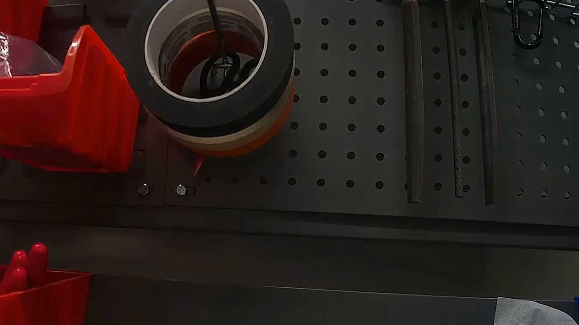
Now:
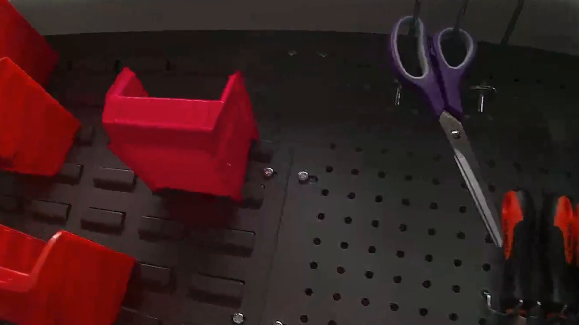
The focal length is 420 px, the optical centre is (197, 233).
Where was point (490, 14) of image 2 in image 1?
out of view
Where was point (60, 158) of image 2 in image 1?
out of view
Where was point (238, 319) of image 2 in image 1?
hidden
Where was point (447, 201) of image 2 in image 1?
out of view
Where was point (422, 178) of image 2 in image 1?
out of view
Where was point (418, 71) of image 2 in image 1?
out of view
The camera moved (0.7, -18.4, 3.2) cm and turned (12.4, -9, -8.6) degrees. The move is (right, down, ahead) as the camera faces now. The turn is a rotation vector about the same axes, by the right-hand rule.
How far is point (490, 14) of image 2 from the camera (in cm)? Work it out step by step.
Same point in image 1: out of view, so can't triangulate
Depth ≈ 53.6 cm
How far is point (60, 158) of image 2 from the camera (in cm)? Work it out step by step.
Same point in image 1: out of view, so can't triangulate
Depth ≈ 49.0 cm
